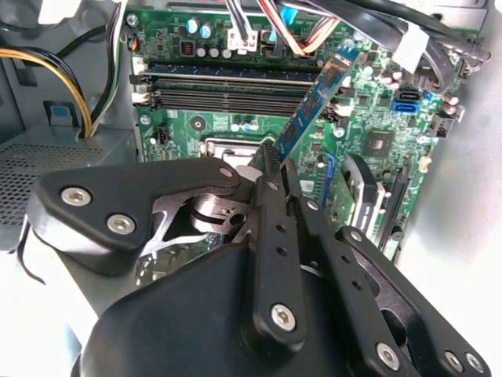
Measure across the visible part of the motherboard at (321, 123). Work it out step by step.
Real span ≈ 24.7 cm
Endpoints: (129, 47), (428, 166)
Apparent span = sqrt((428 - 129)^2 + (166 - 47)^2) = 322 px
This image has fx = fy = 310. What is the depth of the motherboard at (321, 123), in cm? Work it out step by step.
Distance from the camera = focal length * real span / apparent span = 310 * 24.7 / 322 = 23.8 cm
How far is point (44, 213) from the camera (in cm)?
6.9
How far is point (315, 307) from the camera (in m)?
0.081
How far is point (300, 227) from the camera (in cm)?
11.6
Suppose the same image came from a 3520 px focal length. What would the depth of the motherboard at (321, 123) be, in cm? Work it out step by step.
Distance from the camera = focal length * real span / apparent span = 3520 * 24.7 / 322 = 270.0 cm
